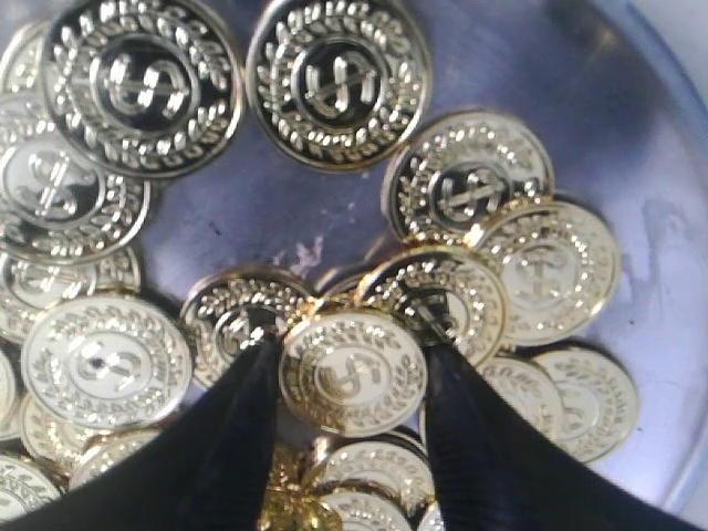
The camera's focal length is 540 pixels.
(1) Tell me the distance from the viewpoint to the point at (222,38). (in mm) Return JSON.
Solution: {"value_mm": 99}
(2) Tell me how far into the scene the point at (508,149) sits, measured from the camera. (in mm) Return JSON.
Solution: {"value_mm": 109}
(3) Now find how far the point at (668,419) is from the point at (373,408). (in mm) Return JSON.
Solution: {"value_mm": 73}
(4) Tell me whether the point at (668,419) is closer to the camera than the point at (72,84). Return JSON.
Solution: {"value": false}
